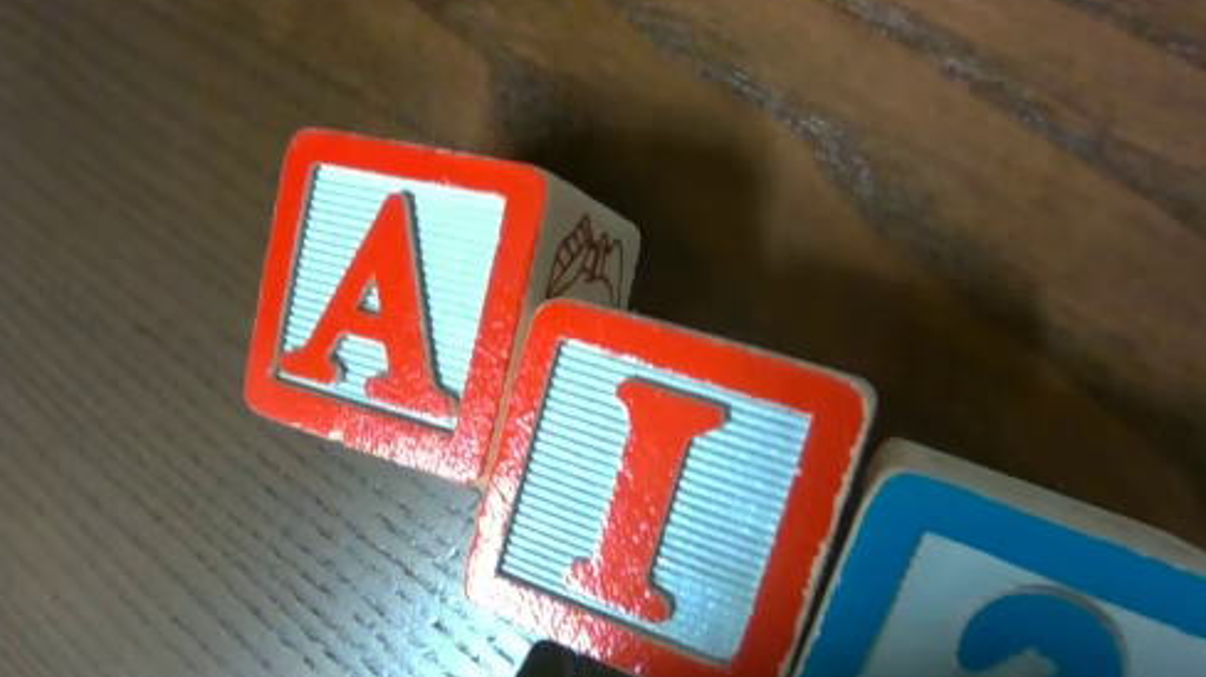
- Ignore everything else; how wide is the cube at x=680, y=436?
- 2.9 cm.
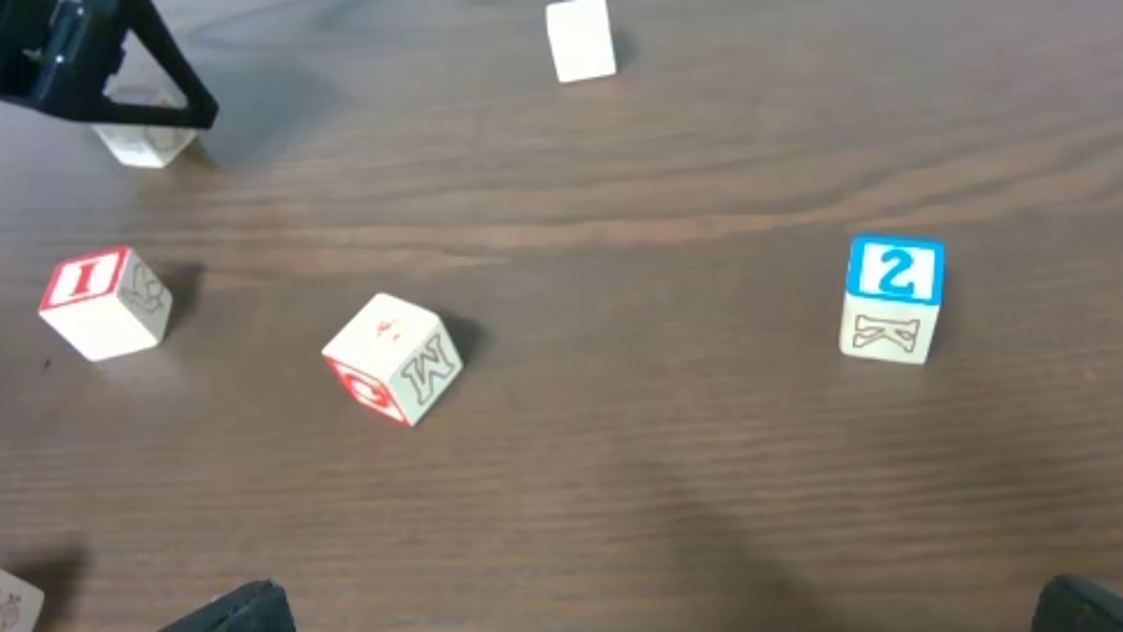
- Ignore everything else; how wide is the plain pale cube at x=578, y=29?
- 3.0 cm.
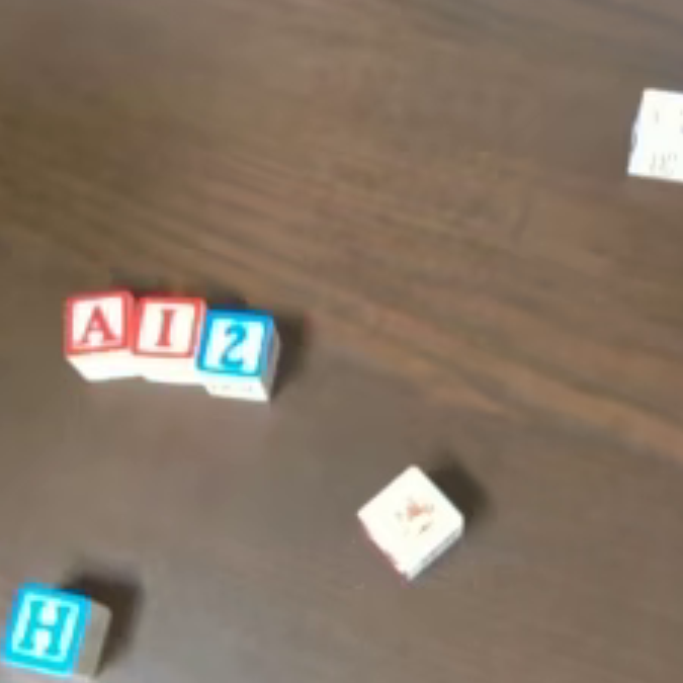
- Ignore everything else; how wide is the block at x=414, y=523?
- 3.3 cm.
